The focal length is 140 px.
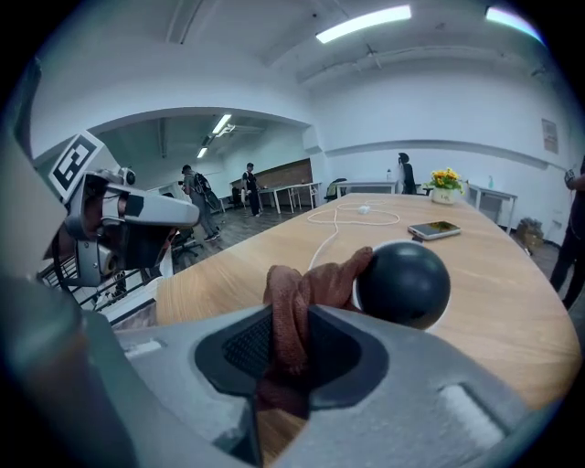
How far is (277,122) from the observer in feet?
11.23

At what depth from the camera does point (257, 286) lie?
0.731 feet

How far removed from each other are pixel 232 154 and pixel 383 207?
676.9 cm

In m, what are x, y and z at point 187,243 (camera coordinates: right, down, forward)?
(-2.359, 0.171, 2.608)

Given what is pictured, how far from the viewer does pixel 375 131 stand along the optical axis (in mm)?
2083

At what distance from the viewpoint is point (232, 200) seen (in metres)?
5.84

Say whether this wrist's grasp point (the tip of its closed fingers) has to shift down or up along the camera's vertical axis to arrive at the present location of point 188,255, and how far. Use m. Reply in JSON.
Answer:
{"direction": "down", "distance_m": 0.321}

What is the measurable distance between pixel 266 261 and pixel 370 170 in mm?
3183

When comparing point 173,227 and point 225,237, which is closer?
point 173,227

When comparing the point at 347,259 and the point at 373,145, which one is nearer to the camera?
the point at 347,259

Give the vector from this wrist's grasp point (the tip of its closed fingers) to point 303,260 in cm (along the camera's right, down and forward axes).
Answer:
(2.4, -0.3, 17.3)

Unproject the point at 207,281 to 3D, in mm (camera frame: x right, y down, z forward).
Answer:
(-182, 96, 251)

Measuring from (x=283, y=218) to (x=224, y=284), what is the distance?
127.33 inches

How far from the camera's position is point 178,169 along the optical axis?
4.41 meters

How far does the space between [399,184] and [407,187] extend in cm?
41.9

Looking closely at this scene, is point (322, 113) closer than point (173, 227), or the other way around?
point (173, 227)

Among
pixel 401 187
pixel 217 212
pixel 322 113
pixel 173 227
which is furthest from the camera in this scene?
pixel 217 212

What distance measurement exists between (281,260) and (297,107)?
3298 millimetres

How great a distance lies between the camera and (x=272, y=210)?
15.086ft

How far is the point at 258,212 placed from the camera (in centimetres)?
435.8

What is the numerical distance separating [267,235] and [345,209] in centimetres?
36.6

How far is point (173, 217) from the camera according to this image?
11.2 cm

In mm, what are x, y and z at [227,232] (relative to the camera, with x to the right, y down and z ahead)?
(-1641, -78, 3160)

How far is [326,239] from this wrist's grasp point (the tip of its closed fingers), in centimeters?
26.4

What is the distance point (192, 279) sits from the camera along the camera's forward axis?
265 mm

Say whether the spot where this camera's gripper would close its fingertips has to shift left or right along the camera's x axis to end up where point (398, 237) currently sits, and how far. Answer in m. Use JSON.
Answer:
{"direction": "right", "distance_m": 0.261}

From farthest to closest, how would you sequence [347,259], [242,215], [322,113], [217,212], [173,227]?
[217,212] > [242,215] > [322,113] > [347,259] > [173,227]
